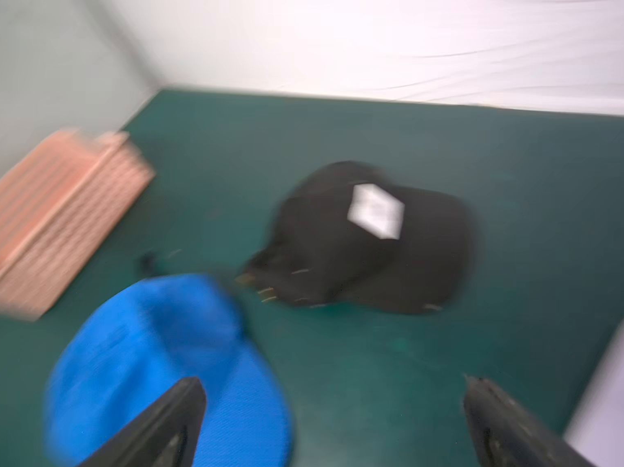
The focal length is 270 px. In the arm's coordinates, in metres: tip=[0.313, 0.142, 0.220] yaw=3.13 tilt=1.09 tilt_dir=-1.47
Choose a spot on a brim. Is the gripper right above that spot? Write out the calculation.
Brim: pixel (414, 286)
Where the gripper would land: (376, 427)
Error right in the picture ≈ 0.056 m
Error up in the picture ≈ 0.126 m
Picture right, in the arm's axes = (cos(yaw), sin(yaw)) = (cos(3.13), sin(3.13)) = (-1.000, 0.012)
Picture up, in the arm's axes = (-sin(yaw), cos(yaw)) = (-0.012, -1.000)
Move = error right × picture right + error up × picture up = 0.056 × (-1.000, 0.012) + 0.126 × (-0.012, -1.000) = (-0.058, -0.125) m
Target = tip + move = (0.313, 0.142) + (-0.058, -0.125) = (0.255, 0.017) m
Length of the move = √((-0.058)² + (-0.125)²) = 0.138 m
Lined up (within 0.02 m)? 0.138 ≥ 0.02, so no
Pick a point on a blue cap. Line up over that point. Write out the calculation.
Blue cap: pixel (164, 333)
Where the gripper would land: (376, 427)
Error right in the picture ≈ -0.223 m
Error up in the picture ≈ 0.079 m
Picture right, in the arm's axes = (cos(yaw), sin(yaw)) = (cos(3.13), sin(3.13)) = (-1.000, 0.012)
Picture up, in the arm's axes = (-sin(yaw), cos(yaw)) = (-0.012, -1.000)
Move = error right × picture right + error up × picture up = -0.223 × (-1.000, 0.012) + 0.079 × (-0.012, -1.000) = (0.222, -0.082) m
Target = tip + move = (0.313, 0.142) + (0.222, -0.082) = (0.535, 0.060) m
Length of the move = √(0.222² + (-0.082)²) = 0.237 m
Lined up before the move (within 0.02 m)? 0.237 ≥ 0.02, so no
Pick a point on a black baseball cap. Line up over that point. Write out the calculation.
Black baseball cap: pixel (370, 241)
Where the gripper would land: (376, 427)
Error right in the picture ≈ 0.013 m (measured parallel to the ground, though from here the point appears left of the landing spot)
Error up in the picture ≈ 0.158 m
Picture right, in the arm's axes = (cos(yaw), sin(yaw)) = (cos(3.13), sin(3.13)) = (-1.000, 0.012)
Picture up, in the arm's axes = (-sin(yaw), cos(yaw)) = (-0.012, -1.000)
Move = error right × picture right + error up × picture up = 0.013 × (-1.000, 0.012) + 0.158 × (-0.012, -1.000) = (-0.015, -0.158) m
Target = tip + move = (0.313, 0.142) + (-0.015, -0.158) = (0.298, -0.016) m
Length of the move = √((-0.015)² + (-0.158)²) = 0.159 m
Lined up before the move (within 0.02 m)? 0.159 ≥ 0.02, so no
